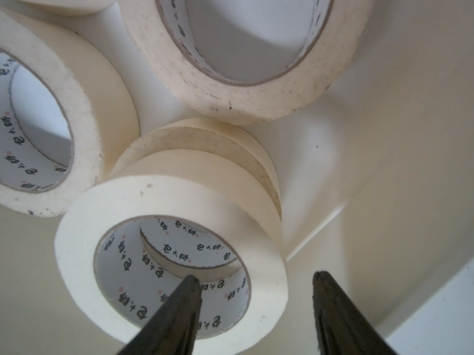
From the hand's current position, the roll @ (16, 47) is to the left.
Moving straight along its axis, the tool tip reaches the level of the roll @ (16, 47) after 51 mm.
In the eye-in-hand camera, the up/down gap between the gripper's aim and the roll @ (16, 47) is 96 mm up.
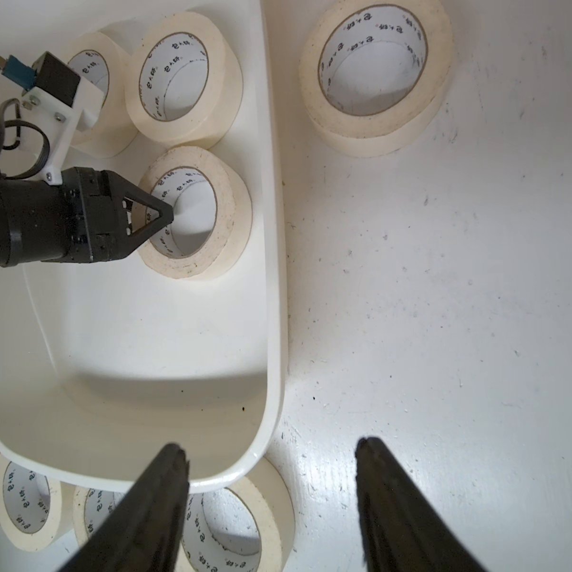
From the hand's current position, the roll @ (378, 50) is to the right.
Moving straight along its axis, the tool tip reaches the level of the roll @ (378, 50) after 275 mm.
In the eye-in-hand camera, the up/down gap between the gripper's aim and the roll @ (378, 50) is 131 mm up.
